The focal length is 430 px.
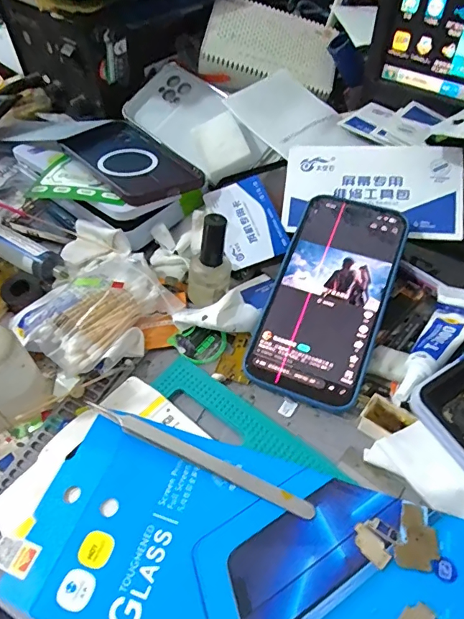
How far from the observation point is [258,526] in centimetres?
24.1

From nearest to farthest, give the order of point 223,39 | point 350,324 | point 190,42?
1. point 350,324
2. point 223,39
3. point 190,42

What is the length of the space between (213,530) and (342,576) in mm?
71

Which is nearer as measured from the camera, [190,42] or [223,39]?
[223,39]

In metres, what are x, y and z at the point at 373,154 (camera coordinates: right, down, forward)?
(0.120, -0.131, 0.368)

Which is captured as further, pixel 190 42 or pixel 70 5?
pixel 190 42

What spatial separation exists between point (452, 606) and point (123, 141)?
45.4cm

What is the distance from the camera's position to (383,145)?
14.57 inches

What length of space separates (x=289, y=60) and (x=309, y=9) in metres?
0.110

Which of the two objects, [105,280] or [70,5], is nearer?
[105,280]

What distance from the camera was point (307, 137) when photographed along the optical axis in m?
0.396

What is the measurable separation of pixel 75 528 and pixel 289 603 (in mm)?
120

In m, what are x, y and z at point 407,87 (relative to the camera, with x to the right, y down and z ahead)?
(0.170, -0.215, 0.420)

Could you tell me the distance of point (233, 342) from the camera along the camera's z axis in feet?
1.065

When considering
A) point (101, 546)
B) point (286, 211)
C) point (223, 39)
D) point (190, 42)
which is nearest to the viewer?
point (101, 546)

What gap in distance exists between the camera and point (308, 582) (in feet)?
0.728

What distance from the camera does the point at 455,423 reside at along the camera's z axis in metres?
0.249

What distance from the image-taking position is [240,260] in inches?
14.11

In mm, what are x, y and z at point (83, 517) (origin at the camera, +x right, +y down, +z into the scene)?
(-83, 117, 244)

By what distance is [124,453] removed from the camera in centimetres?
26.9

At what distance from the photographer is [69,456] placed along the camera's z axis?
27.3cm

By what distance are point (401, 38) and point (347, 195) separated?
166 mm

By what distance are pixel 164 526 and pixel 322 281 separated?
194mm
